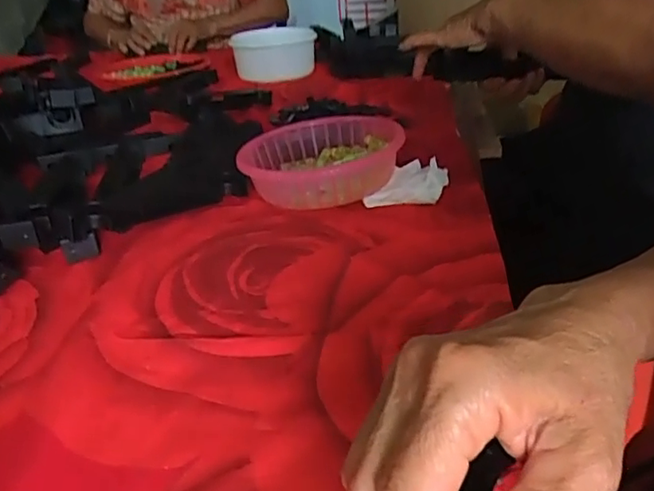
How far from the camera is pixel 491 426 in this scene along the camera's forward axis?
191 millimetres

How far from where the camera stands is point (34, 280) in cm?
50.9

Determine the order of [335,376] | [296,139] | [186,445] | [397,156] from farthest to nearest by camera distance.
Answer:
[296,139] > [397,156] > [335,376] > [186,445]

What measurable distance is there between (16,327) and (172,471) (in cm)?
20.1

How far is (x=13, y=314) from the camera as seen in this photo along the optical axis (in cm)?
46.0

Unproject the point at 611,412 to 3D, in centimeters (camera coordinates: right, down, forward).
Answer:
(9.6, 5.6, 20.1)

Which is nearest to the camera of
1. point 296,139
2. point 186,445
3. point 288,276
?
point 186,445

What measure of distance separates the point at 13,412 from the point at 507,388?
0.980ft

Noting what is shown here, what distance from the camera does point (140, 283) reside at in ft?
1.61

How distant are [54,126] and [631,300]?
756 mm

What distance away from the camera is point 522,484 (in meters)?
0.19

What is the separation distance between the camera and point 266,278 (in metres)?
0.48

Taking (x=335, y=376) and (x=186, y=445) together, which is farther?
(x=335, y=376)

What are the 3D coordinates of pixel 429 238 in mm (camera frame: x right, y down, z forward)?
(89, -6, 520)

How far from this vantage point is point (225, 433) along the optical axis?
339 mm

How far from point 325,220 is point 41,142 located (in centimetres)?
41.8

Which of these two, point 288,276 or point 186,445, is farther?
point 288,276

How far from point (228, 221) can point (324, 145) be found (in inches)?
7.22

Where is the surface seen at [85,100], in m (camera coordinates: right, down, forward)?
(-0.318, -0.192, 0.796)

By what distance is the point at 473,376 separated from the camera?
19.0 cm

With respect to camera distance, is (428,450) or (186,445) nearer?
(428,450)

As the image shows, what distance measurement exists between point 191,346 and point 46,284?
0.567 ft

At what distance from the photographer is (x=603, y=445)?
0.19 meters
